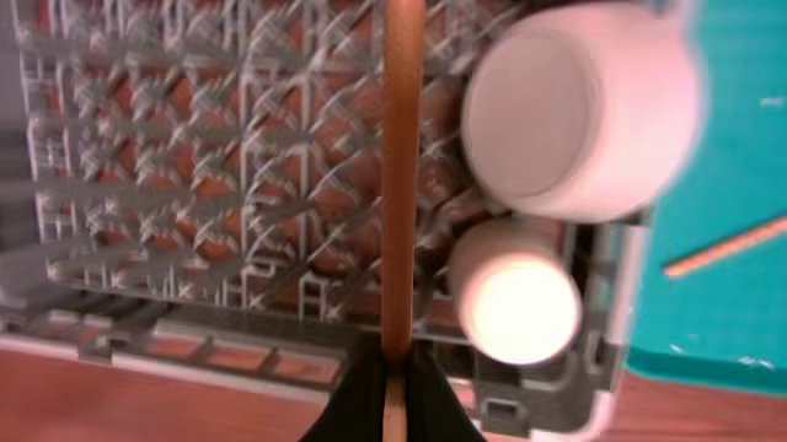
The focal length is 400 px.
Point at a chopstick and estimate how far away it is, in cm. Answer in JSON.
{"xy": [399, 160], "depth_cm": 7.7}
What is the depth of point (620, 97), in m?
0.16
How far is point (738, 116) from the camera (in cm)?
26.4
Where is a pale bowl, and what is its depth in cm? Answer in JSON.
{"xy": [566, 111], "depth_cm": 17.7}
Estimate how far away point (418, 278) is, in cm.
31.3
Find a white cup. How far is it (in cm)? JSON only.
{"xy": [514, 306], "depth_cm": 19.5}
